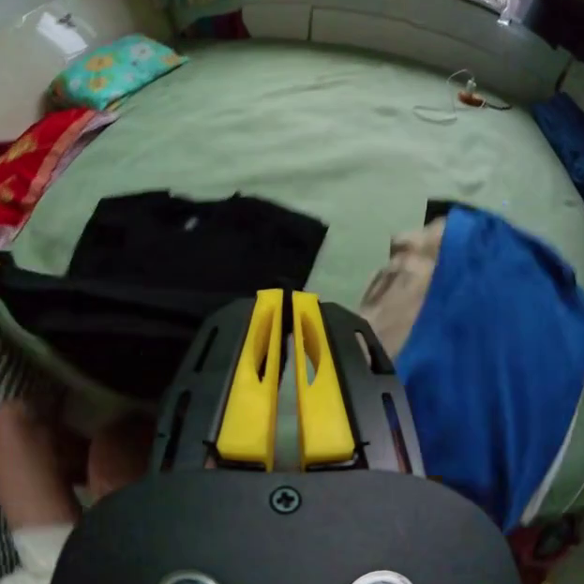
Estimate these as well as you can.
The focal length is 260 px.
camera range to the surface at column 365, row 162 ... 22 inches.
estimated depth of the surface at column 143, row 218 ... 19 inches.
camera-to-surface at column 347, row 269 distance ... 17 inches.
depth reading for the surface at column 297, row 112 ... 27 inches.
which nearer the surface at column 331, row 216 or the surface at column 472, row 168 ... The surface at column 331, row 216.
